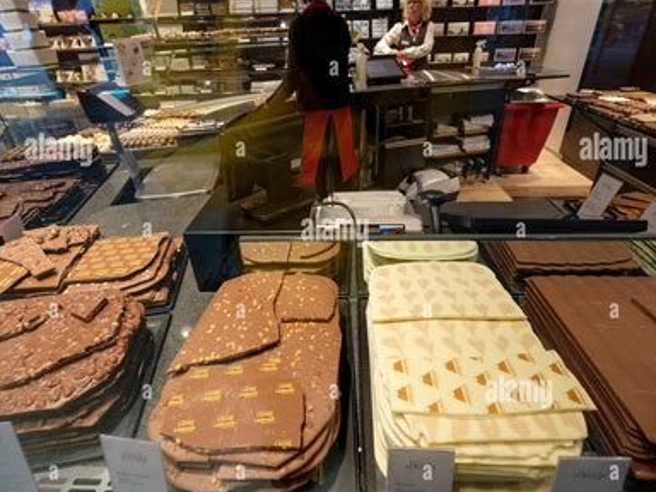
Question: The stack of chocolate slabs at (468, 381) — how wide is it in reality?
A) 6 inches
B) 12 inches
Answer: B

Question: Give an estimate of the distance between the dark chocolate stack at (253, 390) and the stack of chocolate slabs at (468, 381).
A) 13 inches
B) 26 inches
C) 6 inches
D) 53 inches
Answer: A

